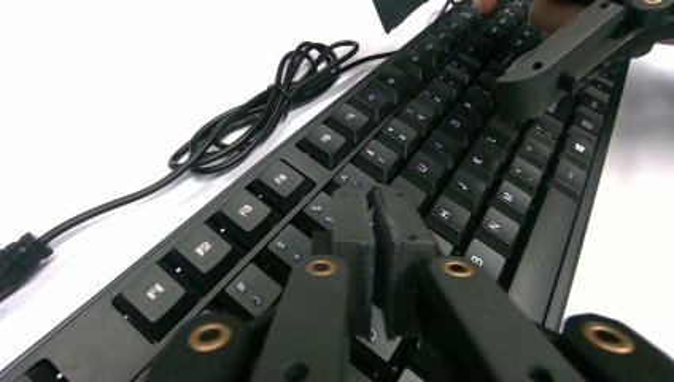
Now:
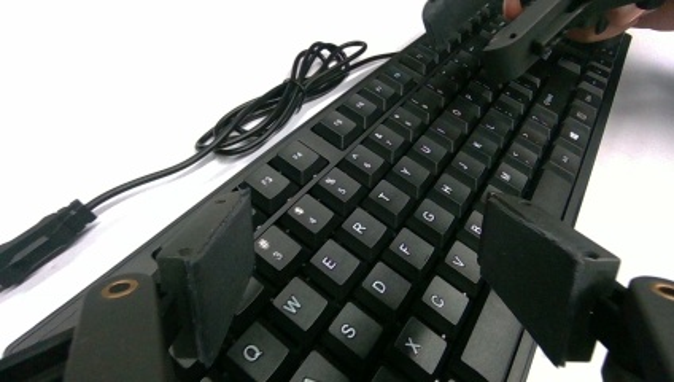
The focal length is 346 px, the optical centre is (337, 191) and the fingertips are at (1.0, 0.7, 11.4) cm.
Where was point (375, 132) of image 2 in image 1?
[367, 149]
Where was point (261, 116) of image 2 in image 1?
[243, 128]
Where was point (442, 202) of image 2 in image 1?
[439, 230]
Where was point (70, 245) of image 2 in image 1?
[21, 286]
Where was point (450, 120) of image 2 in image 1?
[448, 132]
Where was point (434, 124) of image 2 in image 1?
[431, 138]
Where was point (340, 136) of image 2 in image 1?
[328, 153]
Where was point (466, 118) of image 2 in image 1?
[465, 130]
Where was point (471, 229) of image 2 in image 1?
[471, 261]
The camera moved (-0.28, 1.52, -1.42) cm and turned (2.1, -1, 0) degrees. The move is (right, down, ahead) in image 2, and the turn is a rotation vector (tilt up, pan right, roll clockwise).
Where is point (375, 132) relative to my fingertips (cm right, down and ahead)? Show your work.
Match in image 1: (367, 149)
Lens distortion: small
Without the rotation = (367, 149) rotated by (-2.1, 1, 0) degrees = (373, 162)
Shift in y = 162 - 132 = 30 px
Pixels from centre = 162 - 191 = -29 px
Depth = (focal length * move down - pixels from centre * move ahead) / shift = (346 * 1.52 - (-29) * (-1.42)) / 30 = (525.92 - 41.18) / 30 = 484.74 / 30 = 16.2 cm
Right of the camera = (x - centre x) * depth / focal length = (375 - 337) * 16.2 / 346 = 1.8 cm
Down from the camera = (y - centre y) * depth / focal length = (132 - 191) * 16.2 / 346 = -2.8 cm
From the fingertips = (right, down, depth) - fingertips = (1.8, -2.8, 16.2) - (1.0, 0.7, 11.4) = (0.8, -3.5, 4.8) cm
Would closing now pinch that exact spot? no
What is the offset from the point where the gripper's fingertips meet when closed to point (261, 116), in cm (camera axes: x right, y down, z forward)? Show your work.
Match in image 1: (243, 128)
Lens distortion: small
Without the rotation = (243, 128) rotated by (-2.1, 1, 0) degrees = (250, 141)
Shift in y = 141 - 116 = 25 px
Pixels from centre = 141 - 191 = -50 px
Depth = (focal length * move down - pixels from centre * move ahead) / shift = (346 * 1.52 - (-50) * (-1.42)) / 25 = (525.92 - 71) / 25 = 454.92 / 25 = 18.2 cm
Right of the camera = (x - centre x) * depth / focal length = (261 - 337) * 18.2 / 346 = -4.0 cm
Down from the camera = (y - centre y) * depth / focal length = (116 - 191) * 18.2 / 346 = -3.9 cm
From the fingertips = (right, down, depth) - fingertips = (-4.0, -3.9, 18.2) - (1.0, 0.7, 11.4) = (-5.0, -4.6, 6.8) cm
Would closing now pinch that exact spot? no
